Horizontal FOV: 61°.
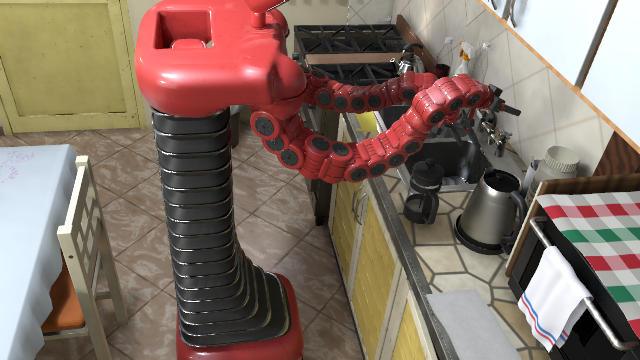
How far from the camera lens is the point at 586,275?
1.22 meters

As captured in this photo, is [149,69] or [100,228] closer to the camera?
[149,69]

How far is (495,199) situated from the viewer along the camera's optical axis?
1587 mm

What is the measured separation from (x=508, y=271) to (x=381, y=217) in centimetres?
50.6

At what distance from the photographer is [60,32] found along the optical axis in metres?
3.16

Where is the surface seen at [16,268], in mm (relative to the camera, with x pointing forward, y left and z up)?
(1680, 932, -272)

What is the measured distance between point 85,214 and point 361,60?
1.60 m

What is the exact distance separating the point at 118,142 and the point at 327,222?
4.874ft

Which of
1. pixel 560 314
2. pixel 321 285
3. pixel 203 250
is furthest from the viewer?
pixel 321 285

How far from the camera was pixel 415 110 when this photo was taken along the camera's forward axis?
58.10 inches

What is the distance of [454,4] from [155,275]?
194.0 centimetres

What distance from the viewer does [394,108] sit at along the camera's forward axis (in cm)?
234.9

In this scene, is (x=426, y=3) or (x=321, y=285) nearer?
(x=321, y=285)

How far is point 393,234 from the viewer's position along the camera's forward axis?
1747mm

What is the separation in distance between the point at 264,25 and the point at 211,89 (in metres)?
0.30

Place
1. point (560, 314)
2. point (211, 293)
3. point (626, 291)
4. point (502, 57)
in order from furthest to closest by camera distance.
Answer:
point (502, 57), point (211, 293), point (560, 314), point (626, 291)

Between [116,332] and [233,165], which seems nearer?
[116,332]

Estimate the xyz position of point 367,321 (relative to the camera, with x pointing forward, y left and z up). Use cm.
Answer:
(225.0, -19.5, -58.2)

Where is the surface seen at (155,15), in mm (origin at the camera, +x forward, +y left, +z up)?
(1526, 459, 459)

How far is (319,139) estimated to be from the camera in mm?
1506

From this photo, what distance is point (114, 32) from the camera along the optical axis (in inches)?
126.16

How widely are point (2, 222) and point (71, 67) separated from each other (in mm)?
1746

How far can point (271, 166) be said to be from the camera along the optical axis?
11.229ft
